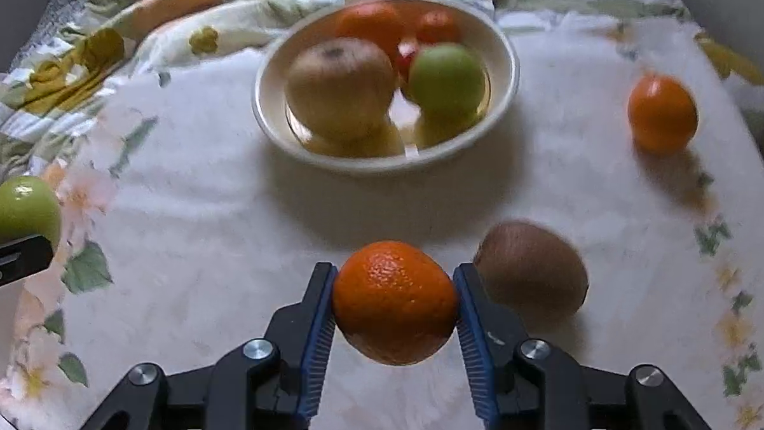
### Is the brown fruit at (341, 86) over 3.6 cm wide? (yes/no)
Yes.

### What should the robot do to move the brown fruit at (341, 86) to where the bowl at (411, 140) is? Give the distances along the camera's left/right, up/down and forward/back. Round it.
Right 4 cm; down 3 cm; forward 4 cm.

